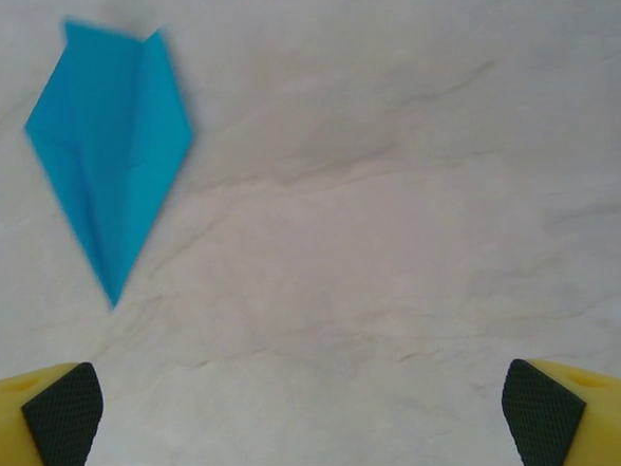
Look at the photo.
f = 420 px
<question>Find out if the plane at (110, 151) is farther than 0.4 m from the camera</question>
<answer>No.</answer>
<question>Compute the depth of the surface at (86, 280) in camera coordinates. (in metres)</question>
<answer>Estimated at 0.290 m.</answer>
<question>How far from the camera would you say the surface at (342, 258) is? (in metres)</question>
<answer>I'd say 0.290 m.</answer>
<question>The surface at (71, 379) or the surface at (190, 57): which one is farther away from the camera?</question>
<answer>Farther: the surface at (190, 57)</answer>
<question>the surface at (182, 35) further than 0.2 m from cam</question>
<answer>Yes.</answer>
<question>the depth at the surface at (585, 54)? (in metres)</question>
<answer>Around 0.308 m.</answer>
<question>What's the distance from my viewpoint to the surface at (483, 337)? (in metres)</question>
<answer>Estimated at 0.282 m.</answer>
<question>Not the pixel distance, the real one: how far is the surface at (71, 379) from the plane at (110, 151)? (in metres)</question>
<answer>Approximately 0.236 m.</answer>
